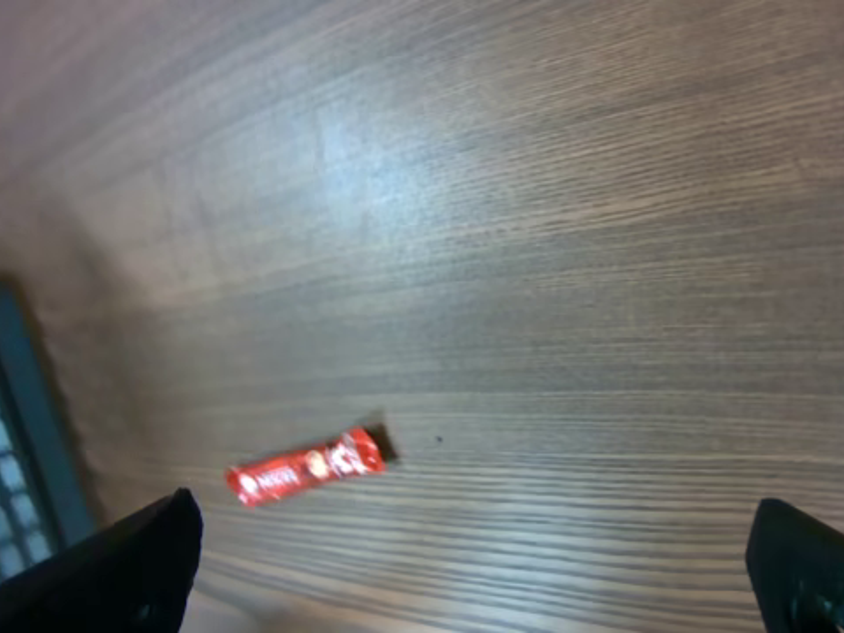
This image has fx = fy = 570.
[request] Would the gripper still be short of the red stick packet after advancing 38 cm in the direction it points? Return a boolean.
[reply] false
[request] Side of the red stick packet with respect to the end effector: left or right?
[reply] left
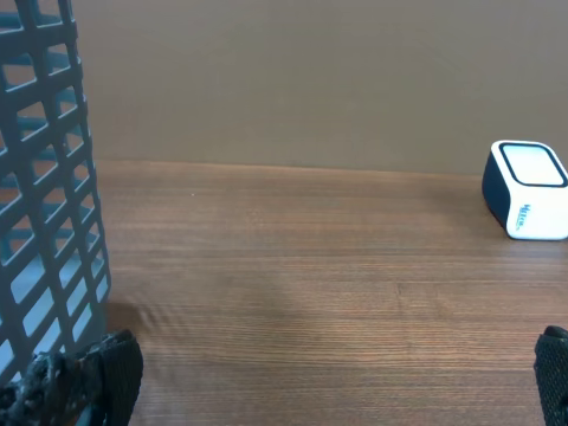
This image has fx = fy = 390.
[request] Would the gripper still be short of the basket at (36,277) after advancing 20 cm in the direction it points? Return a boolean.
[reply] false
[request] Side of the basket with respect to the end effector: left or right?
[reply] left
